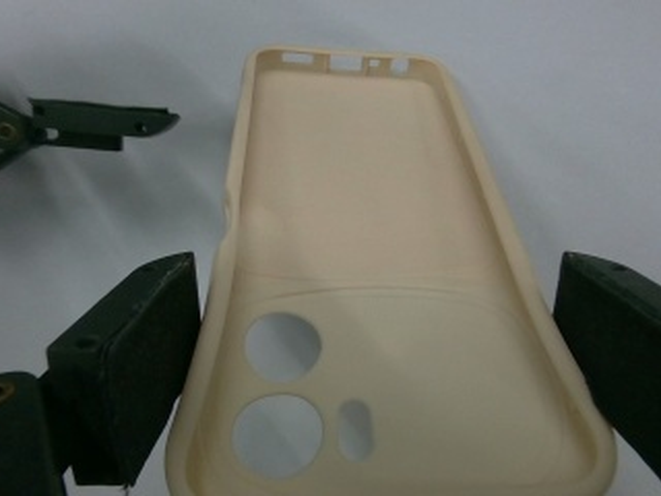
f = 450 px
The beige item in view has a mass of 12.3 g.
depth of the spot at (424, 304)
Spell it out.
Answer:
four inches
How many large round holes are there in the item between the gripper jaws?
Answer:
Two
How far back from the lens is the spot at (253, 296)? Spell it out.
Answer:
four inches
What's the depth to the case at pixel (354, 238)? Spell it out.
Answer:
four inches
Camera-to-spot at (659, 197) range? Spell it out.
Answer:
six inches
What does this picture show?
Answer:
A cream-coloured phone case lies on a pale surface between two dark gripper jaws, with another dark piece at the upper left.
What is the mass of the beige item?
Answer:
12.3 g
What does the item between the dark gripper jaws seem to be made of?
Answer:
Soft plastic or silicone
